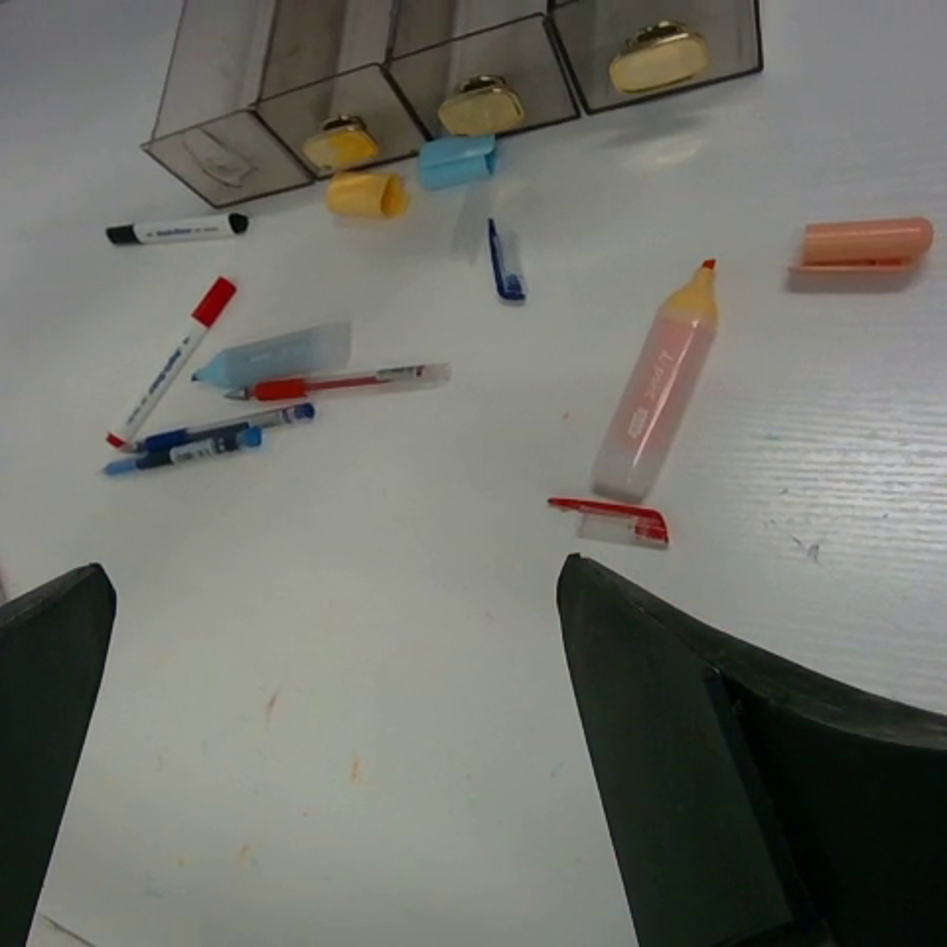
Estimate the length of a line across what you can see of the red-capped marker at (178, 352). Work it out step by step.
Real size ≈ 12.0 cm
Endpoints: (114, 444), (229, 281)
Apparent size = √((229 − 114)² + (444 − 281)²) = 199 px
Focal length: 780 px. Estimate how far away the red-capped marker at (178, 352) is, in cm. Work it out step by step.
Depth = focal length × real size / apparent size = 780 × 12.0 / 199 = 47.0 cm
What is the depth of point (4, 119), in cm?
67.2
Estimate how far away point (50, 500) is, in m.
0.496
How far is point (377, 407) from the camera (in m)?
0.390
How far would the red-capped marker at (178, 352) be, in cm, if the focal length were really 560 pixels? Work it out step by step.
Depth = focal length × real size / apparent size = 560 × 12.0 / 199 = 33.8 cm
